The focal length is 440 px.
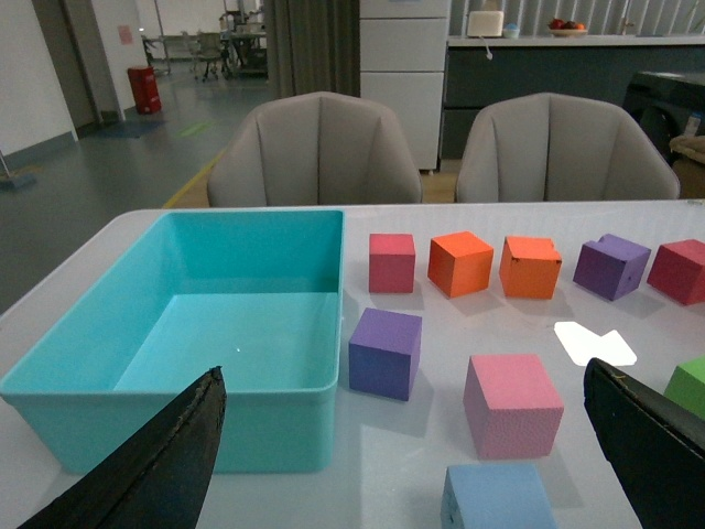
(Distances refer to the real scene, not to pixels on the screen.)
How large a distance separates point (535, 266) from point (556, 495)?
28.0cm

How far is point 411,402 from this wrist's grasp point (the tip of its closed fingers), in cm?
34.1

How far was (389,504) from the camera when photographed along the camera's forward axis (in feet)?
1.099

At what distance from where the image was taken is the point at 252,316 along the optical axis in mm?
542

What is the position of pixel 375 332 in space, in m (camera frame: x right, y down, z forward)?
(0.021, 0.057, 0.410)

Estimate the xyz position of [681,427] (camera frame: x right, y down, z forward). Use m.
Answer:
(0.057, 0.027, 0.075)

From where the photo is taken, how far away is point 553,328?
520mm

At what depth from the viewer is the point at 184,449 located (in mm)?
79

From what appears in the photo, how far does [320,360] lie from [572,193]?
85.7 cm

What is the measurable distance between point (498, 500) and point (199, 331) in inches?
14.78

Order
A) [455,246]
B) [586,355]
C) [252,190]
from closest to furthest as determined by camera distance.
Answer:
[586,355] → [455,246] → [252,190]

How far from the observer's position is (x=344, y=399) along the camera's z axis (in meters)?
0.425

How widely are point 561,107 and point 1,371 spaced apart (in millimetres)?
1167

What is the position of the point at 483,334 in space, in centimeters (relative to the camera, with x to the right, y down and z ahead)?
(15.3, 7.4, 51.4)

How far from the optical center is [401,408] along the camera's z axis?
41.6 centimetres

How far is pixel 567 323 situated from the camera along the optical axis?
0.527 metres

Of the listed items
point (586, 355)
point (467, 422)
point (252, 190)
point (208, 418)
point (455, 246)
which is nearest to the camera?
point (208, 418)

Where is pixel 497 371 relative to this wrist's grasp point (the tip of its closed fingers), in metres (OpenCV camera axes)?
(0.112, 0.063, 0.265)

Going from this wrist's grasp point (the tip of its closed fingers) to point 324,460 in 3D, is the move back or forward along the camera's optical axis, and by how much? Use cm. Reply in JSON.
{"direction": "forward", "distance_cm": 24.7}

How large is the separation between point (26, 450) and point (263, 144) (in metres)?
0.787

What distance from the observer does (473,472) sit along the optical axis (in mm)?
285

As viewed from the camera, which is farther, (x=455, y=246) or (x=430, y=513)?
(x=455, y=246)

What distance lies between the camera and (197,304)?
566 millimetres

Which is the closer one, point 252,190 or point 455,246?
point 455,246

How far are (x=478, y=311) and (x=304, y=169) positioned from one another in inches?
25.01

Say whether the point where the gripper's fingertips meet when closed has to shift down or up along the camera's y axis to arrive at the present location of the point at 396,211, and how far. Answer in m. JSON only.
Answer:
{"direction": "up", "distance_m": 0.135}

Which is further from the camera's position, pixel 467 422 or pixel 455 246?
pixel 455 246
